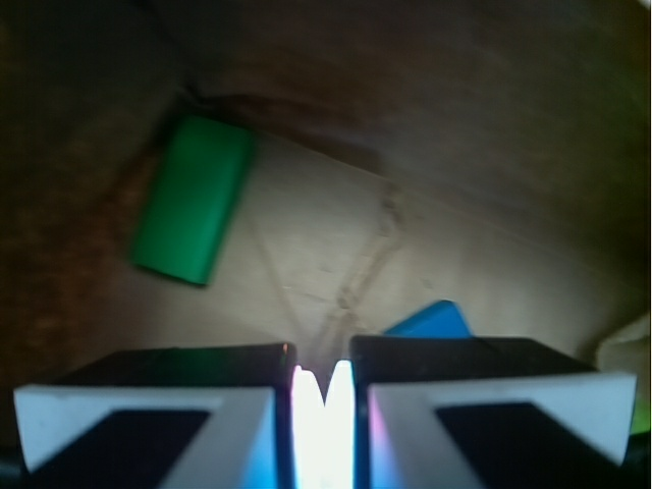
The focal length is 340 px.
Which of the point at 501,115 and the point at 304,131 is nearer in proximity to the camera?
the point at 501,115

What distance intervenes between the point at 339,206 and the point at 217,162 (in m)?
0.050

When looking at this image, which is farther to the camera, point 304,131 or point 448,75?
point 304,131

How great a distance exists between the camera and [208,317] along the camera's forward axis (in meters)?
0.133

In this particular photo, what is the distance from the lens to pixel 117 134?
109 millimetres

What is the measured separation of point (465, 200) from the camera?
0.439 feet

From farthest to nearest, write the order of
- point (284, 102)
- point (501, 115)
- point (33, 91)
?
point (284, 102) → point (501, 115) → point (33, 91)

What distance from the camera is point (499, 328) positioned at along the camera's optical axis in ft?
0.429

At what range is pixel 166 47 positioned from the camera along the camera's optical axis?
0.101 metres

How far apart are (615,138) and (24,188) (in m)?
0.187

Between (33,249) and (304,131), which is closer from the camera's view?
(33,249)

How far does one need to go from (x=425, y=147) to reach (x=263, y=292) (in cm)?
8.5

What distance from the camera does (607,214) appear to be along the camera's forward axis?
0.394 feet

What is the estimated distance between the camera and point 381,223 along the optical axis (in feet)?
0.436

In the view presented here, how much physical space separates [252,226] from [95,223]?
0.059 m

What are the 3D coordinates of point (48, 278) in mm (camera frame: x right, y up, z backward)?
(-94, -11, -115)

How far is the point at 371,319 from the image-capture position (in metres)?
0.132

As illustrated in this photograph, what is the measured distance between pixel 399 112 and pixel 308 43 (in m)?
0.042

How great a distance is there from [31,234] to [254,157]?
3.30 inches

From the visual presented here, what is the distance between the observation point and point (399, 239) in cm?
13.5

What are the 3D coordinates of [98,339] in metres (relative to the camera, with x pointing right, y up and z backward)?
(-0.086, -0.037, -0.132)

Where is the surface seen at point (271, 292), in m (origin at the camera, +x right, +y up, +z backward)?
(-0.015, -0.017, -0.133)

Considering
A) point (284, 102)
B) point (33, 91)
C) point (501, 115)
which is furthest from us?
point (284, 102)
